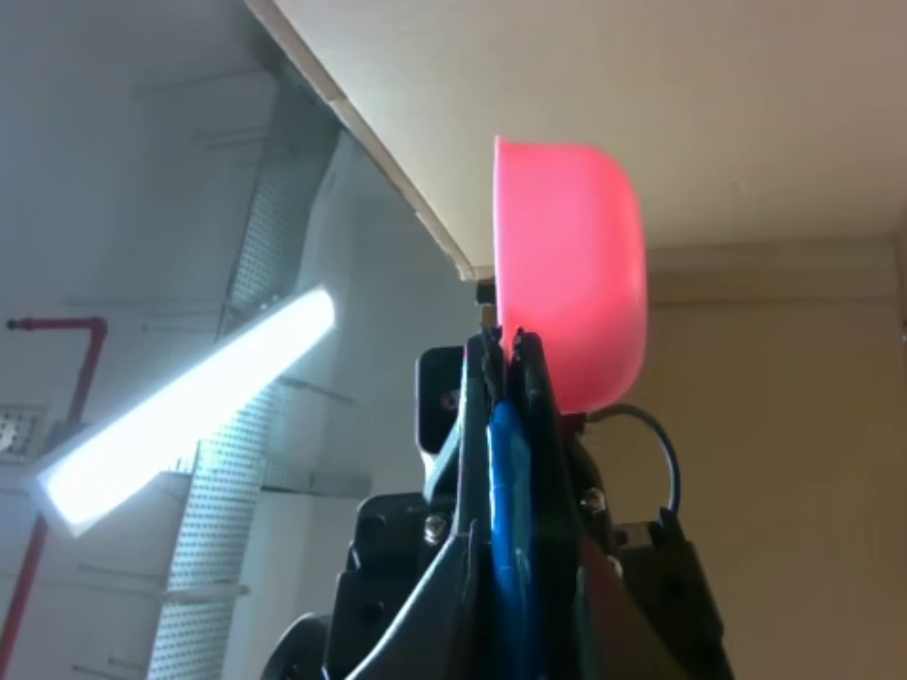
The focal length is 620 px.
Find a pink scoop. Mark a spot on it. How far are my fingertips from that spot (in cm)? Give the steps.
Where the fingertips would meet: at (523, 564), depth: about 9.5 cm
Pink scoop: at (565, 214), depth: about 12.8 cm
Ahead = object depth - fingertip depth = 12.8 - 9.5 = 3.3 cm
Right of the fingertips: about 0.9 cm
Down from the fingertips: about -6.1 cm
Total distance = sqrt(ahead^2 + right^2 + down^2) = sqrt(3.3^2 + 0.9^2 + (-6.1)^2) = 7.0 cm
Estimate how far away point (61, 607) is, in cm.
203.3
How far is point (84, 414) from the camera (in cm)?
205.8
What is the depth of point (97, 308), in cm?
214.8
